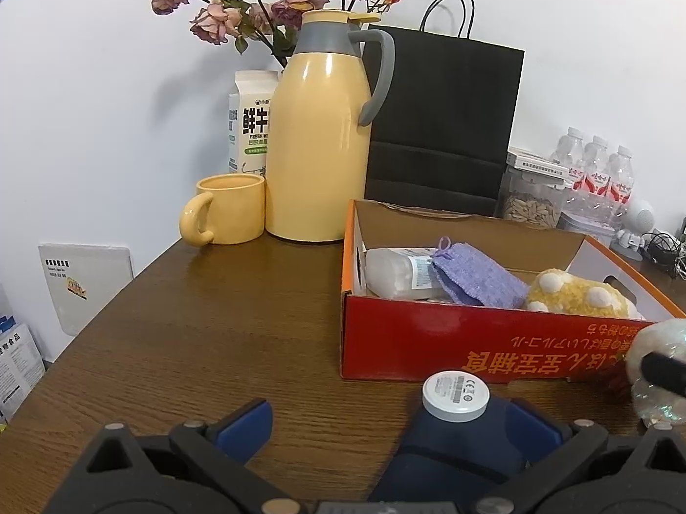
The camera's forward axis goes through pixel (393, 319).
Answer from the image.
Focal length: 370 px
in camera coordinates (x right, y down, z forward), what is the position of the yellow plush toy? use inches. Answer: (5.9, -0.8, 12.1)
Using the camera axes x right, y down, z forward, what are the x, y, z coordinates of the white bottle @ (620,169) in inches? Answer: (18.8, -11.6, 23.7)
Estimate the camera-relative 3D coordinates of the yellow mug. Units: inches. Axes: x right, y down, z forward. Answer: (-8.0, -4.8, 16.3)
